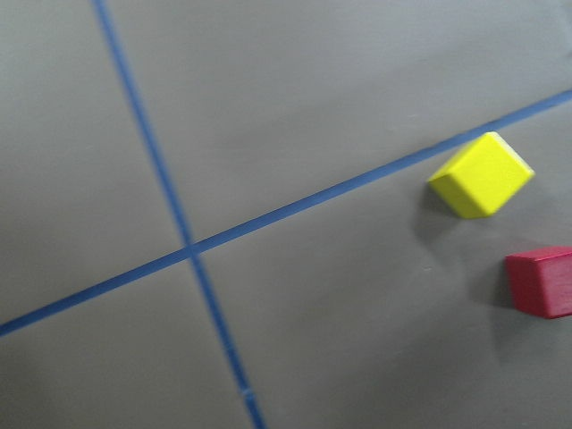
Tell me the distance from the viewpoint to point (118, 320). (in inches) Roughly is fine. I'd say 14 inches.
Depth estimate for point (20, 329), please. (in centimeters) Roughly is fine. Close to 37 centimeters.
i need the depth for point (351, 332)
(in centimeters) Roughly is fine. Somewhere near 37 centimeters.
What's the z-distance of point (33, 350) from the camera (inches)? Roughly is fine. Point (33, 350) sits about 14 inches away.
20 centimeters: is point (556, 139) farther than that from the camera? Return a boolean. true
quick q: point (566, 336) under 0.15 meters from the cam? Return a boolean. false
